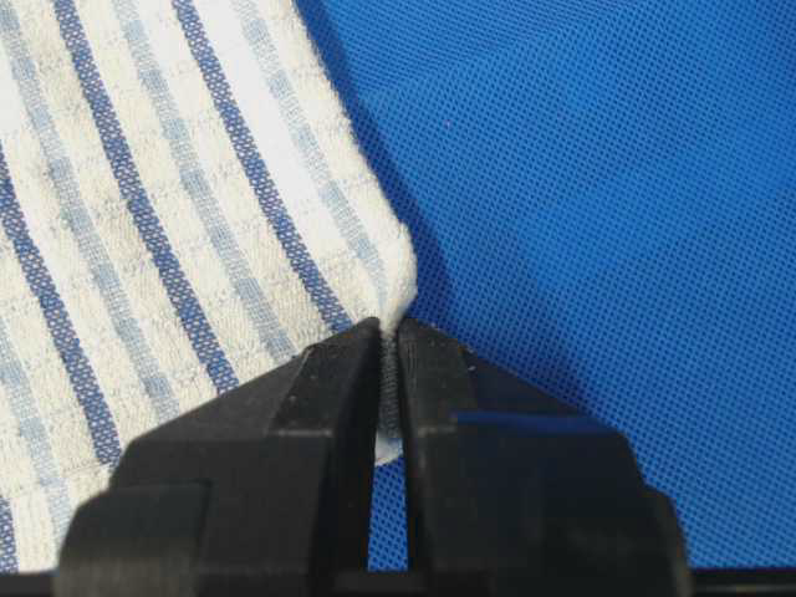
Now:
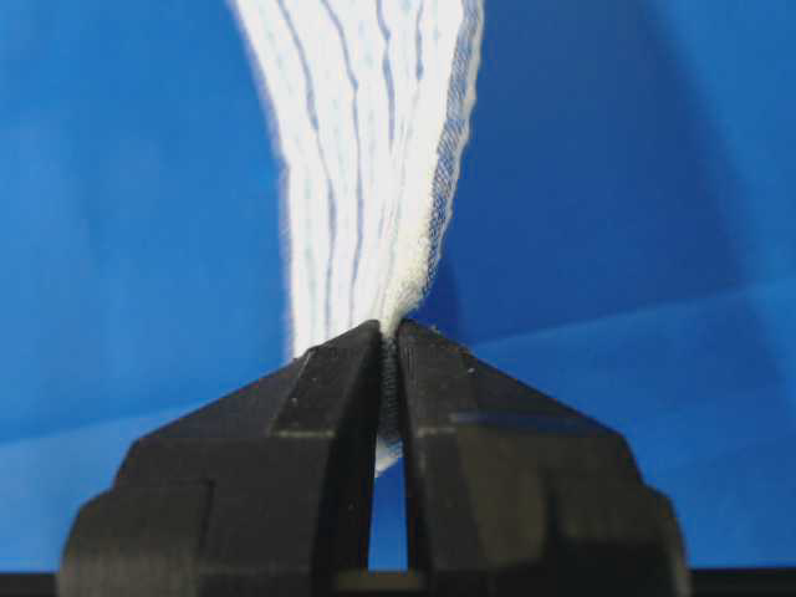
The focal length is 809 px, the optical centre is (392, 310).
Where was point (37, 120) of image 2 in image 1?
out of view
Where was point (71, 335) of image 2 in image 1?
out of view
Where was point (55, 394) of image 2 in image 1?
out of view
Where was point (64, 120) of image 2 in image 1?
out of view
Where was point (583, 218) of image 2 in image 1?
out of view
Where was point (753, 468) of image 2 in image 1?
[728, 261]
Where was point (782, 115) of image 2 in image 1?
out of view
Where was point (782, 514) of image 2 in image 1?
[774, 321]
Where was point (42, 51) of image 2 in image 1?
out of view
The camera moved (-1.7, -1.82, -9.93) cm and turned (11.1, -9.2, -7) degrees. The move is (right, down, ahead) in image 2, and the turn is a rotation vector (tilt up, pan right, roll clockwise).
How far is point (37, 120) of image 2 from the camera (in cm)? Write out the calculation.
Match in image 1: out of view, so can't triangulate
Depth ~ 35.9 cm
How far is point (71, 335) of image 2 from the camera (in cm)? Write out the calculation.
Match in image 1: out of view, so can't triangulate
Depth ~ 31.6 cm
